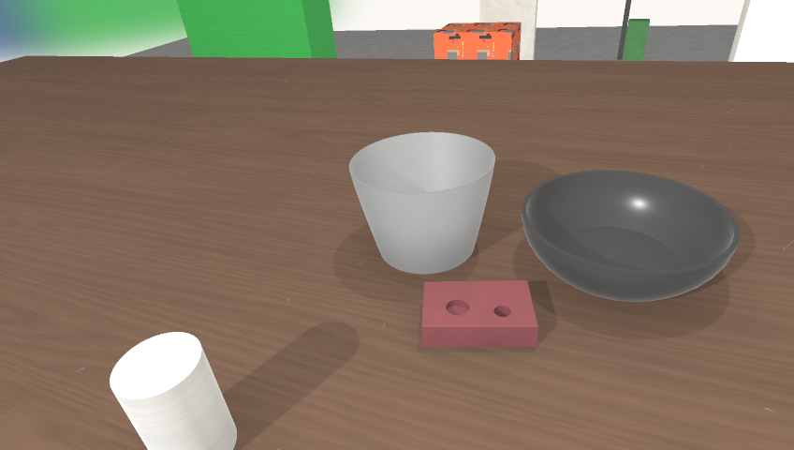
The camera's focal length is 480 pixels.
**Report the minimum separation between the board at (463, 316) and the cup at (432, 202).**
About 23 millimetres.

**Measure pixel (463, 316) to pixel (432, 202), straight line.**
About 68 millimetres.

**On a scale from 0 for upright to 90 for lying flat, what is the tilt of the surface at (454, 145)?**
About 8 degrees.

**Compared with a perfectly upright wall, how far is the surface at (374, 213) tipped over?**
About 11 degrees.

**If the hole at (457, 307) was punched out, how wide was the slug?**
About 13 millimetres.

